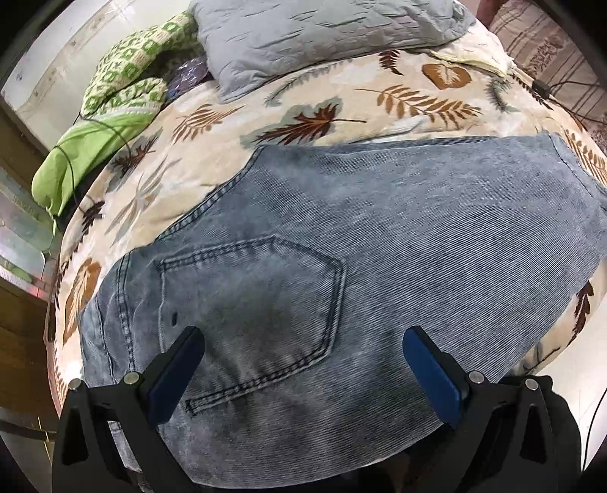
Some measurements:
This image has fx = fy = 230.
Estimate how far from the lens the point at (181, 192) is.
24.5 cm

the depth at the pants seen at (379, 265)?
13.5 cm

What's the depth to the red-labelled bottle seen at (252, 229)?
No red-labelled bottle in view, so I can't say.

